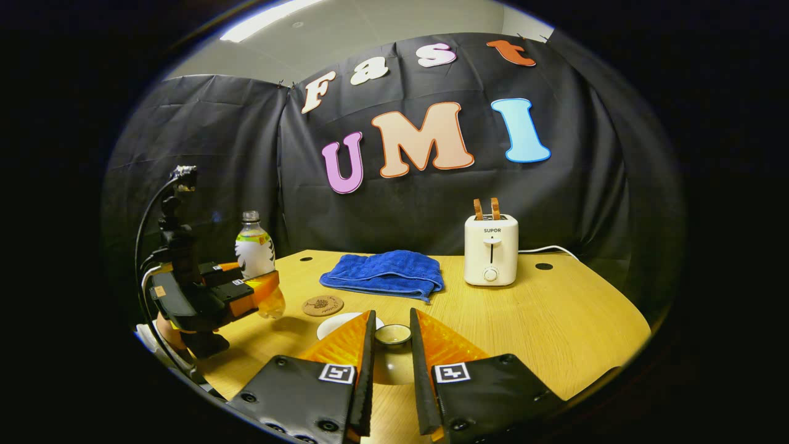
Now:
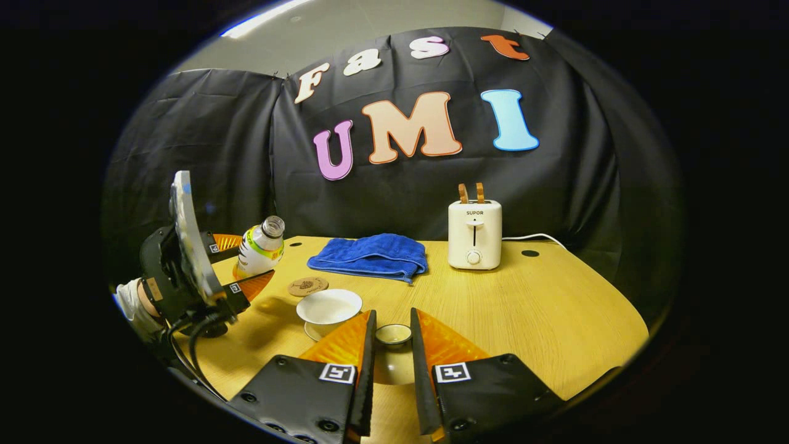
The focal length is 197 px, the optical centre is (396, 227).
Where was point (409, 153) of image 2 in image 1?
[421, 166]
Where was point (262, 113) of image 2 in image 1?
[269, 123]
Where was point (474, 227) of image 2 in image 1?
[492, 245]
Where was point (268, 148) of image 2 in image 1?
[276, 160]
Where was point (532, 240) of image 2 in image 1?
[545, 252]
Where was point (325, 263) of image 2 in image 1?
[338, 280]
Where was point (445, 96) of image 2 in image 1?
[455, 106]
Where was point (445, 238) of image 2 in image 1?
[460, 254]
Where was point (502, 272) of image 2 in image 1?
[518, 288]
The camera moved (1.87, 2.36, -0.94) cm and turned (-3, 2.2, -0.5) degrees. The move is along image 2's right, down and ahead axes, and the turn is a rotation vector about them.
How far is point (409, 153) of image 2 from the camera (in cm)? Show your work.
Same point in image 1: (421, 166)
Lens distortion: too large to triangulate
Depth ≈ 69.1 cm
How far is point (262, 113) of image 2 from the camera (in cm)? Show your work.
Same point in image 1: (269, 123)
Lens distortion: too large to triangulate
Depth ≈ 89.5 cm
